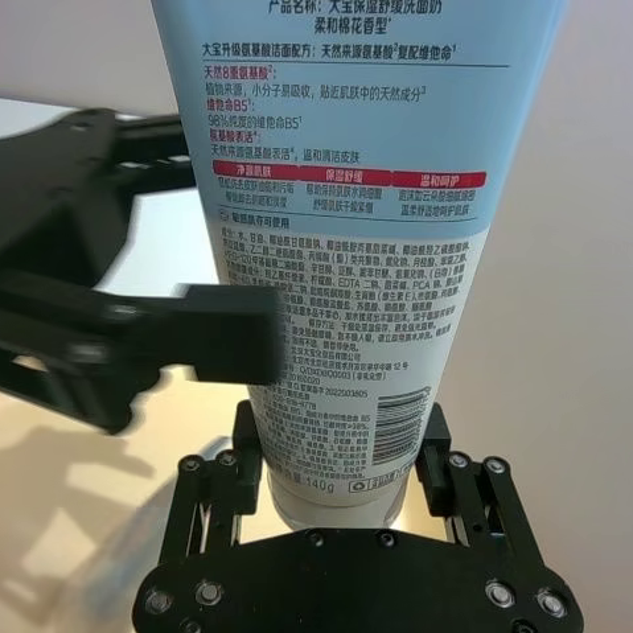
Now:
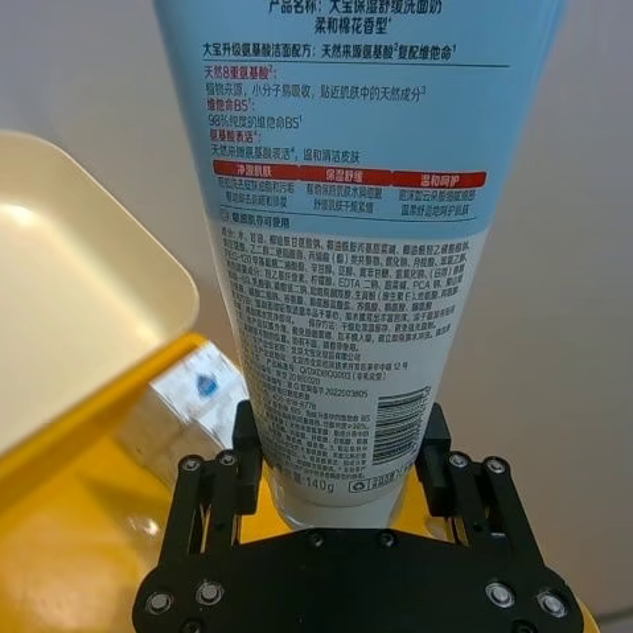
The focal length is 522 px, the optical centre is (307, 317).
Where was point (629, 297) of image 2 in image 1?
out of view
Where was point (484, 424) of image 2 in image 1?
out of view
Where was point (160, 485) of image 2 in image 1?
out of view
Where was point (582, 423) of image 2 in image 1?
out of view
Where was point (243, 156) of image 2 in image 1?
moved
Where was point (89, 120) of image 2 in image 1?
hidden
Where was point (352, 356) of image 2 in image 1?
moved
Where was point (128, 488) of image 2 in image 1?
out of view
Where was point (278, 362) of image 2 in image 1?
moved
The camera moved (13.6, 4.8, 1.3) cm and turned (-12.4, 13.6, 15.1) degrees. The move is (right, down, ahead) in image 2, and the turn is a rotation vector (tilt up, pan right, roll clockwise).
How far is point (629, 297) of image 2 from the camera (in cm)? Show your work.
In image 1: out of view, so can't triangulate
Depth ≈ 26.6 cm
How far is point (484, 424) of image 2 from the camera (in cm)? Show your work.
In image 1: out of view, so can't triangulate
Depth ≈ 35.1 cm
